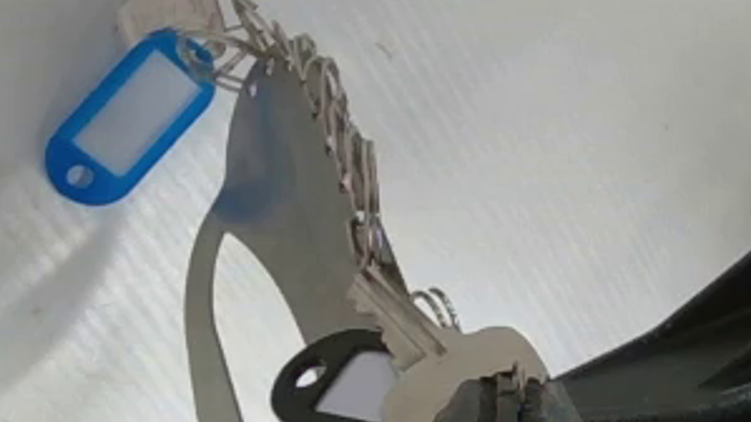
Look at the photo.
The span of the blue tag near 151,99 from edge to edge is 0.022 meters.
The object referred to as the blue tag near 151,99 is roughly 0.050 meters long.
